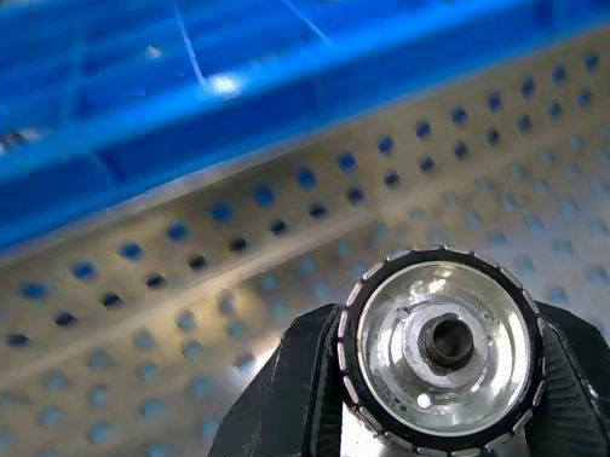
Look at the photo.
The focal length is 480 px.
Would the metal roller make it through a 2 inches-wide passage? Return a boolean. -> true
